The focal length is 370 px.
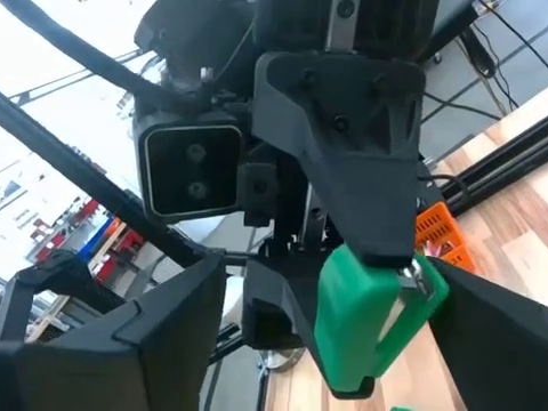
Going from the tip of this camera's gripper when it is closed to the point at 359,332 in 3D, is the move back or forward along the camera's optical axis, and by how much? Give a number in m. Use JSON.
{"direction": "back", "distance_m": 0.024}

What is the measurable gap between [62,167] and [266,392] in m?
0.517

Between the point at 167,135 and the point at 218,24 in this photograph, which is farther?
the point at 218,24

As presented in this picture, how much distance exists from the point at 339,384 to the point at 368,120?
0.268 feet

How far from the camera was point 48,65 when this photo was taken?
3.838m

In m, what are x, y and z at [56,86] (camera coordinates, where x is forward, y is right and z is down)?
(3.851, -2.214, -1.217)

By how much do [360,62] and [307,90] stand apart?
0.019 meters

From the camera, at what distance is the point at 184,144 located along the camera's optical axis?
0.160 m

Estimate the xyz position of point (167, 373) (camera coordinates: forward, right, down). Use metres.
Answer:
(0.070, -0.020, 0.031)

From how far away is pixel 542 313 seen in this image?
0.068 metres

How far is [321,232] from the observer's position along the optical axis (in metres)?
0.168

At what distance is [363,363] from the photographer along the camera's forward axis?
0.091 meters

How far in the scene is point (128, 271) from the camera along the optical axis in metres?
4.001

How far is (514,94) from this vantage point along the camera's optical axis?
85.65 inches

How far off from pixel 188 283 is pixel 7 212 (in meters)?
4.357

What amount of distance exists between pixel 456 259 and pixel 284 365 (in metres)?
0.352

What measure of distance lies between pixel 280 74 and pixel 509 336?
95 mm

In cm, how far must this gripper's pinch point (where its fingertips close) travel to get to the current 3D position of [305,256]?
5.9

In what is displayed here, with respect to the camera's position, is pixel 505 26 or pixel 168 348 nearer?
pixel 168 348

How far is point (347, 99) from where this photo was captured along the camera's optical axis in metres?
0.123

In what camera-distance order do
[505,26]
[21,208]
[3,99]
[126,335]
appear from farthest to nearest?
[21,208], [505,26], [3,99], [126,335]

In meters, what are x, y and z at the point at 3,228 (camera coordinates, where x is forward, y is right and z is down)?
(3.582, -2.549, 0.222)

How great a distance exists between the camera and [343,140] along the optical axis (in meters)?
0.114

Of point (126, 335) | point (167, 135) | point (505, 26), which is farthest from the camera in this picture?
point (505, 26)

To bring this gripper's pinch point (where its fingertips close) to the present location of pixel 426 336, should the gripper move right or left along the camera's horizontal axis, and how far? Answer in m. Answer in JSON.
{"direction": "right", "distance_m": 0.190}

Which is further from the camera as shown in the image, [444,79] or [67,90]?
[67,90]

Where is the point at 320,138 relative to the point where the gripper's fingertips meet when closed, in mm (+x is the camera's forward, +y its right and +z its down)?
(0, -1, -39)
